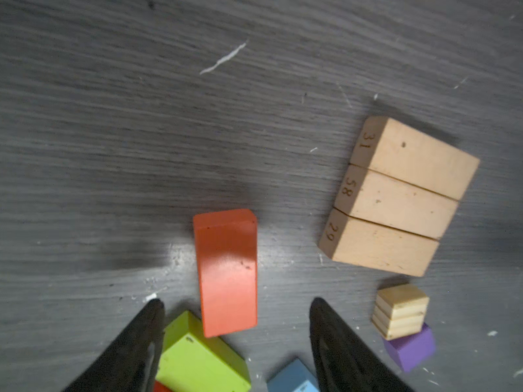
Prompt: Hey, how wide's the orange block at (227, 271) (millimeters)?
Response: 29

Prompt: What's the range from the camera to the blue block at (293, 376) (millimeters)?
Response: 149

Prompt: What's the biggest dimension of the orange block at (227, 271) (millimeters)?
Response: 62

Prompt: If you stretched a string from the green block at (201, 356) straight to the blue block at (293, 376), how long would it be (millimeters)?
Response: 75

